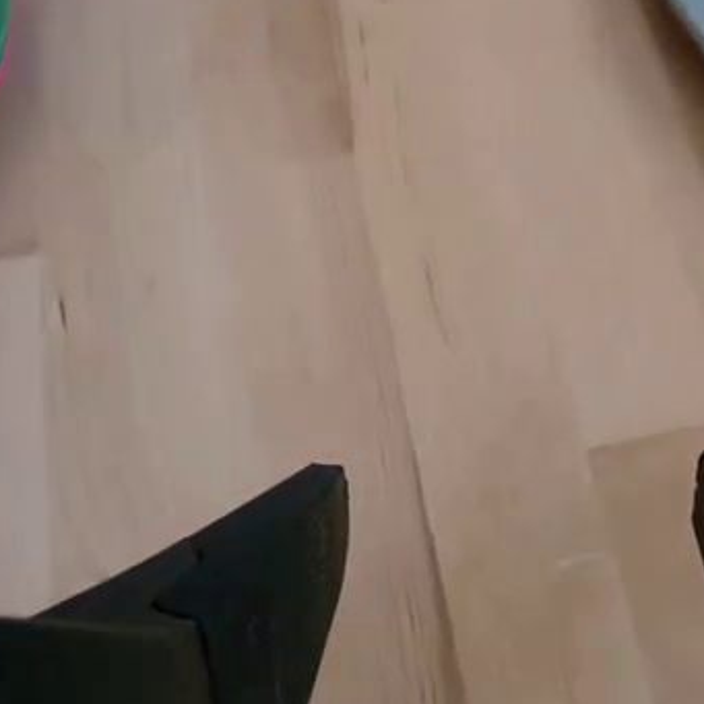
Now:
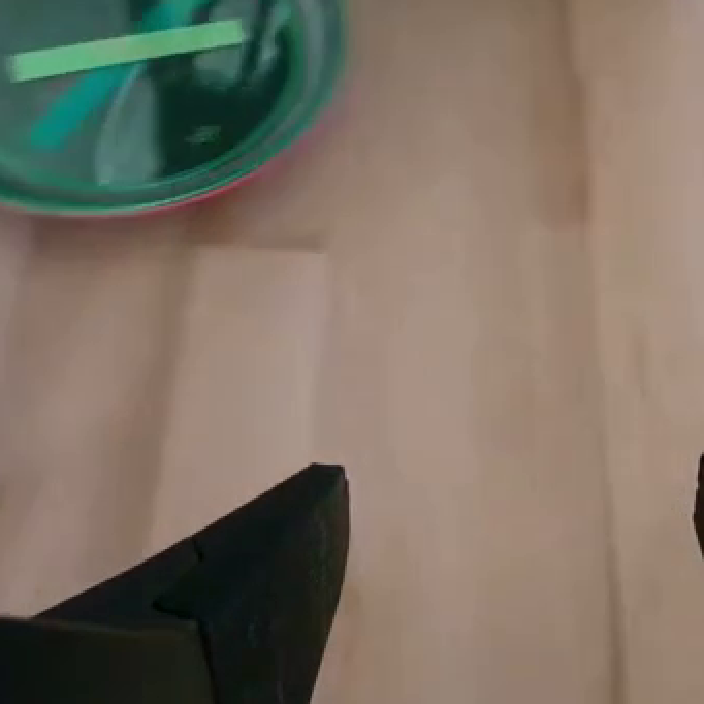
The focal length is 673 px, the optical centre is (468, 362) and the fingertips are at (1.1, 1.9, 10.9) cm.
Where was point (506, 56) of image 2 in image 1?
out of view
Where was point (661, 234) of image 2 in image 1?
[442, 145]
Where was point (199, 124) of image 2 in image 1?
out of view
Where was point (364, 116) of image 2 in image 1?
[63, 78]
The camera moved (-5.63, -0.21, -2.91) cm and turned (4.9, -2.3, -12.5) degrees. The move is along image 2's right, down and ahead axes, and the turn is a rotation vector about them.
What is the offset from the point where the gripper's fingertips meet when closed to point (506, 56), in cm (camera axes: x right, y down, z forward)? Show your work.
Same point in image 1: out of view, so can't triangulate
Depth ≈ 26.3 cm
Right of the camera = (x − centre x) × depth / focal length = (506 − 468) × 26.3 / 673 = 1.5 cm
Down from the camera = (y − centre y) × depth / focal length = (56 − 362) × 26.3 / 673 = -12.0 cm
Offset = (right, down, depth) − fingertips = (1.5, -12.0, 26.3) − (1.1, 1.9, 10.9) = (0.4, -13.9, 15.4) cm
Would closing now pinch that exact spot? no
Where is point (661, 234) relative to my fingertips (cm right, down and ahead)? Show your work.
Same point in image 1: (442, 145)
Lens distortion: small
Without the rotation = (442, 145) rotated by (-4.9, 2.3, 12.5) degrees = (509, 209)
Shift in x = 509 − 661 = -152 px
Pixels from centre = 509 − 468 = 41 px
Depth = (focal length × move right − pixels from centre × move ahead) / shift = (673 × (-5.63) − 41 × (-2.91)) / (-152) = (-3788.99 − (-119.31)) / (-152) = -3669.68 / (-152) = 24.1 cm
Right of the camera = (x − centre x) × depth / focal length = (661 − 468) × 24.1 / 673 = 6.9 cm
Down from the camera = (y − centre y) × depth / focal length = (234 − 362) × 24.1 / 673 = -4.6 cm
Offset = (right, down, depth) − fingertips = (6.9, -4.6, 24.1) − (1.1, 1.9, 10.9) = (5.8, -6.5, 13.2) cm
Would closing now pinch that exact spot? no
